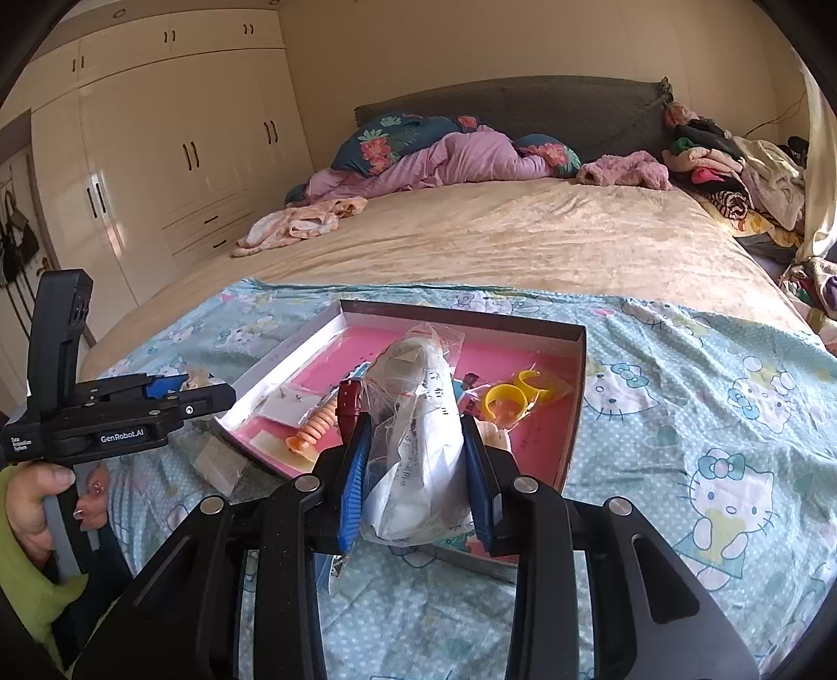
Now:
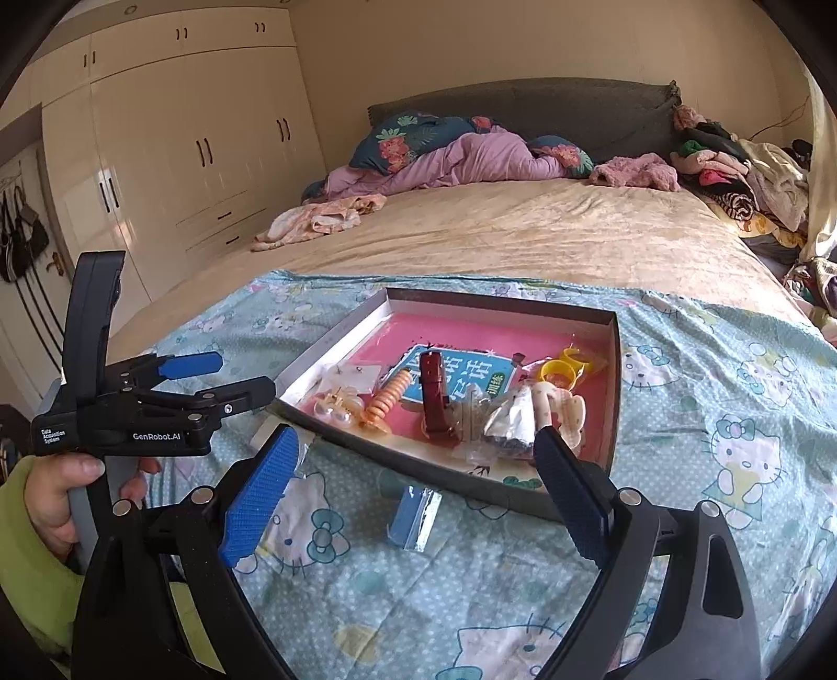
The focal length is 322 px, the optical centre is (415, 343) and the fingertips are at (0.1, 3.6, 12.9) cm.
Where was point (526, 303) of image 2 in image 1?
[488, 317]
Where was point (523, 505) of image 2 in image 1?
[447, 557]
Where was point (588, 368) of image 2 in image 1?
[545, 395]
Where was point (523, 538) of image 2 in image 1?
[449, 590]
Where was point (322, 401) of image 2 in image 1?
[260, 425]
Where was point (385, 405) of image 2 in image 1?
[316, 431]
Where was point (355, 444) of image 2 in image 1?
[279, 474]
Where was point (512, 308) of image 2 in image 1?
[472, 323]
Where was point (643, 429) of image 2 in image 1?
[607, 467]
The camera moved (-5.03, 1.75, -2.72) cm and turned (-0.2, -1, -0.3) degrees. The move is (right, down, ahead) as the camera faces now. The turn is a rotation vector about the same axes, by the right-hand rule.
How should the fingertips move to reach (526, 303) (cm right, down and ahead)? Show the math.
Match in image 1: (488, 317)
Lens distortion: too large to triangulate
Estimated depth ≈ 35.2 cm
Right of the camera ≈ 12.7 cm
Down from the camera ≈ -4.6 cm
Offset = (right, down, depth) - fingertips = (12.7, -4.6, 35.2) - (0.1, 3.6, 12.9) = (12.6, -8.2, 22.3) cm
Between the fingers? no
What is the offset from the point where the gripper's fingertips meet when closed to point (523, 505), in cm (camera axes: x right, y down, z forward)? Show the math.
Match in image 1: (447, 557)
Lens distortion: too large to triangulate
Estimated depth ≈ 18.3 cm
Right of the camera ≈ 7.0 cm
Down from the camera ≈ 10.6 cm
Offset = (right, down, depth) - fingertips = (7.0, 10.6, 18.3) - (0.1, 3.6, 12.9) = (6.9, 7.0, 5.4) cm
Between the fingers? no
